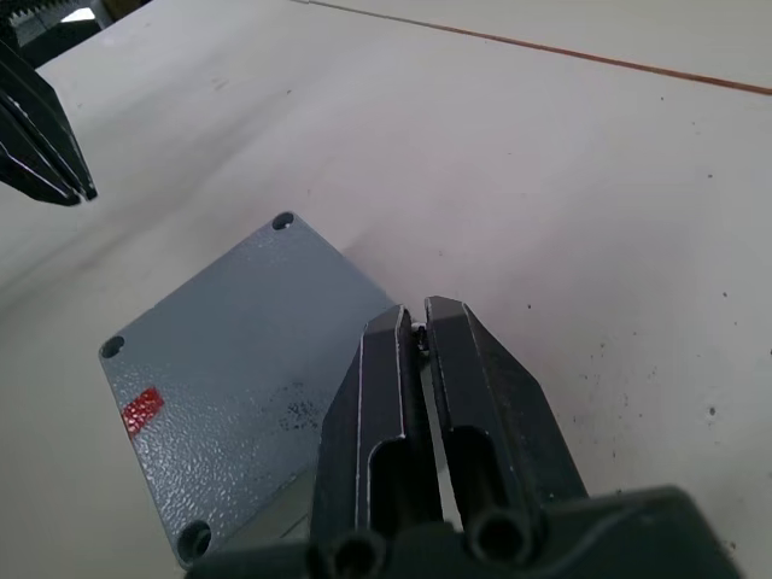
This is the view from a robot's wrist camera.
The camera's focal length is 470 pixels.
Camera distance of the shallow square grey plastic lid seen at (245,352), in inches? 4.5 inches.
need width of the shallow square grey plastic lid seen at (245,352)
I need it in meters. 0.068 meters.
